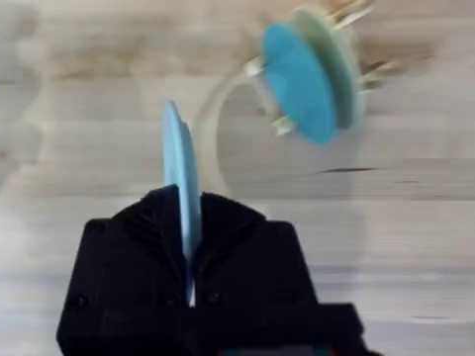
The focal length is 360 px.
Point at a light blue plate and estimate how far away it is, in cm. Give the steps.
Location: (296, 79)
Endpoints: (266, 26), (330, 139)
Size in pixels = sqrt((330 - 266)^2 + (139 - 26)^2) = 130 px
True size ≈ 11.1 cm
Depth = focal length * true size / size in pixels = 360 * 11.1 / 130 = 30.7 cm
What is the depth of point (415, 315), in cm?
41.3
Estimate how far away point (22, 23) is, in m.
0.41
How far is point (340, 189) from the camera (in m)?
0.40
